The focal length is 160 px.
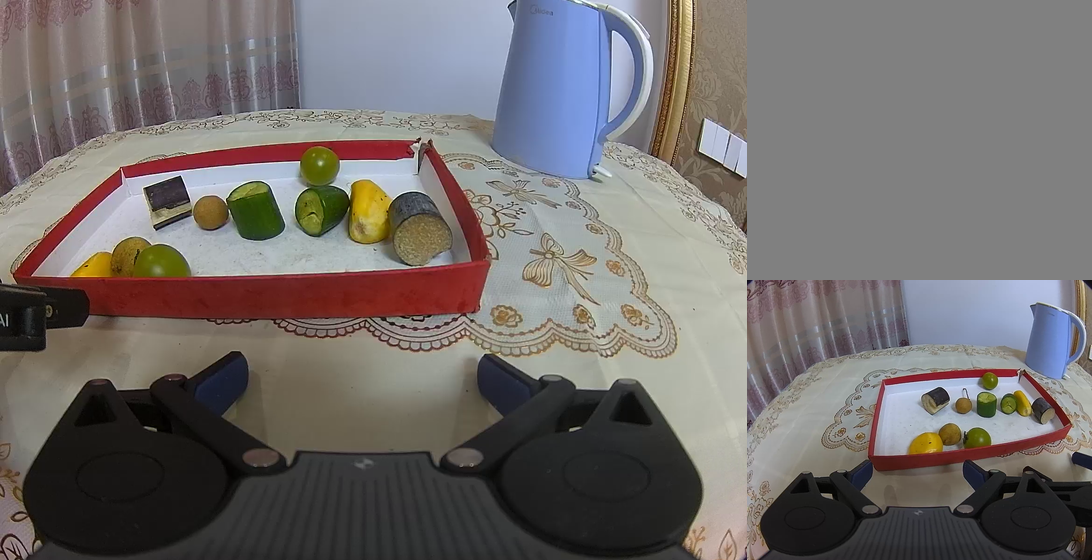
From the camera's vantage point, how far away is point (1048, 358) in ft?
1.11

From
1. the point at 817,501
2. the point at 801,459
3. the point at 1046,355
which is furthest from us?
the point at 1046,355

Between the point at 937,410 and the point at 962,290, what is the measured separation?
1.12m

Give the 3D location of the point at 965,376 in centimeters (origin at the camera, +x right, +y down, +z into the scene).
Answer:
(10.0, -9.9, 31.8)

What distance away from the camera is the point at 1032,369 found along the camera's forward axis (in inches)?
15.76

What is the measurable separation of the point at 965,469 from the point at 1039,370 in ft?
1.54

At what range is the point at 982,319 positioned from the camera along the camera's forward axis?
931 mm

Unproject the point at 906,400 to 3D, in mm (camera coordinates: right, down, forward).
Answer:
(-23, -44, 305)

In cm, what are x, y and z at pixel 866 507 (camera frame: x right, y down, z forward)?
(-2.2, 3.6, 6.0)

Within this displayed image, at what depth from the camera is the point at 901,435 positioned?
0.24 metres

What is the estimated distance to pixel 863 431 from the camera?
257 mm

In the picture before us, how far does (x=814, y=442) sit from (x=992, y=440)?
297 millimetres

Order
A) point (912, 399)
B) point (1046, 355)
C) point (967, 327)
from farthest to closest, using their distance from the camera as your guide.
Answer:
1. point (967, 327)
2. point (1046, 355)
3. point (912, 399)

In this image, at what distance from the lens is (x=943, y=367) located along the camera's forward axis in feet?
1.37

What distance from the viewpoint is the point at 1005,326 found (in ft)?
2.93

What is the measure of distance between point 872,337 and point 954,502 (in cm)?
117.5

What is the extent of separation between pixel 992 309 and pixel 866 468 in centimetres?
125.2

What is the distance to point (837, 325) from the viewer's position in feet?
2.48

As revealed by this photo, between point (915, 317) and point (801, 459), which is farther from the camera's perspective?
point (915, 317)

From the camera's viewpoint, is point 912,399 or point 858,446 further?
point 912,399

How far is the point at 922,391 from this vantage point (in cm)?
32.4

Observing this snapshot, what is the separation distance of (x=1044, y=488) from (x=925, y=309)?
4.375 ft

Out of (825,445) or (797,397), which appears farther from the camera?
(797,397)
